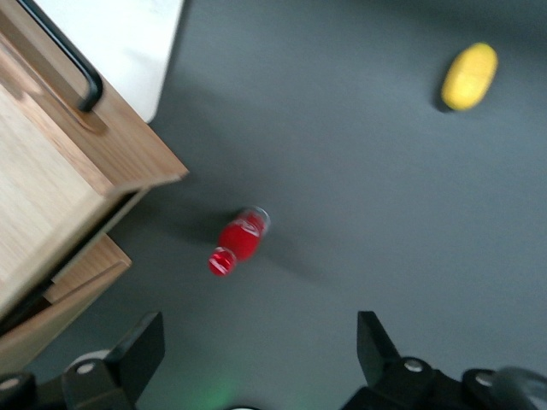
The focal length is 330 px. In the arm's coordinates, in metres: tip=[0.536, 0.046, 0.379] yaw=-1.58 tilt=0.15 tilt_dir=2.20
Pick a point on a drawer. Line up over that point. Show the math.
Drawer: pixel (42, 170)
Going straight down, the gripper lands at: (302, 184)
Error right in the image ≈ -0.184 m
Error up in the image ≈ 0.061 m
Image right, in the arm's axes = (cos(yaw), sin(yaw)) = (cos(-1.58), sin(-1.58)) = (-0.009, -1.000)
Image up, in the arm's axes = (-sin(yaw), cos(yaw)) = (1.000, -0.009)
Move = error right · image right + error up · image up = -0.184 · (-0.009, -1.000) + 0.061 · (1.000, -0.009) = (0.063, 0.183) m
Target = tip + move = (0.536, 0.046) + (0.063, 0.183) = (0.599, 0.229) m
Distance to move = √(0.063² + 0.183²) = 0.194 m
Lined up before the move (within 0.02 m)? 0.194 ≥ 0.02, so no
